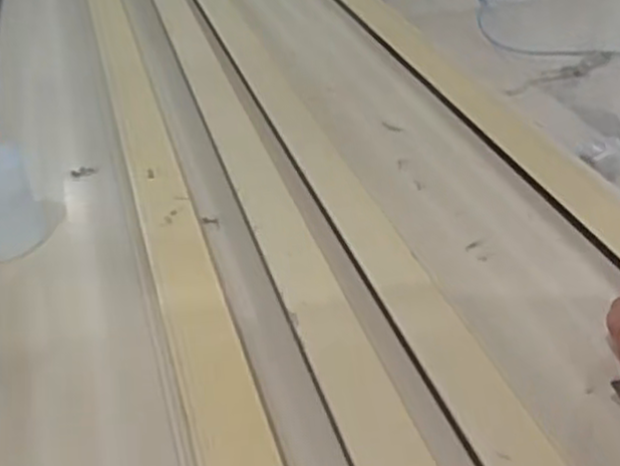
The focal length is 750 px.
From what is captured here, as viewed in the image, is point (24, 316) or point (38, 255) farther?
point (38, 255)

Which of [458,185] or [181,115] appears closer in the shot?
[458,185]

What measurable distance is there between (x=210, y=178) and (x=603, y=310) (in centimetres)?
37.1

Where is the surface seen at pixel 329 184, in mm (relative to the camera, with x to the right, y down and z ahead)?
(19, -47, 708)

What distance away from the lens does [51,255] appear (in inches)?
24.67

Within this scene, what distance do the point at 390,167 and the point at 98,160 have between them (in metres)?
0.285

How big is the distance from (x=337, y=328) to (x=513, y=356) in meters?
0.123

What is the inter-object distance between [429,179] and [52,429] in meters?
0.394

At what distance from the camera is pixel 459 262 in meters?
0.602

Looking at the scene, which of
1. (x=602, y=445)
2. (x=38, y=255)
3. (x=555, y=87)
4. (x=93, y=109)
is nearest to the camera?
(x=602, y=445)

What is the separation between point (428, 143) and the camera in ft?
2.449

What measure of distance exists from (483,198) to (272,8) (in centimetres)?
55.8

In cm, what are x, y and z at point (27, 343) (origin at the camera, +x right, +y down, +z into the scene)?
(-19.7, 7.6, 54.0)

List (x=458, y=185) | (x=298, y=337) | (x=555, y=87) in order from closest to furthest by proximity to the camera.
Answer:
(x=298, y=337) → (x=458, y=185) → (x=555, y=87)

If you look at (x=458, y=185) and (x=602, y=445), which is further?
(x=458, y=185)

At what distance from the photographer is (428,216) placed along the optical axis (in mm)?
655

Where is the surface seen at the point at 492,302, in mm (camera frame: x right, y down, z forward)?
(136, 51, 558)

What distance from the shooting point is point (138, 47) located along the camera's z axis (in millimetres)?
919

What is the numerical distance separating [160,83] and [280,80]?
0.455 feet

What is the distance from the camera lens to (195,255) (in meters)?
0.591

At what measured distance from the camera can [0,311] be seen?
569 millimetres

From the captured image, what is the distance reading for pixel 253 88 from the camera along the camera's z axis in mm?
877

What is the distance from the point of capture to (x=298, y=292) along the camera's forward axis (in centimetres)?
57.3
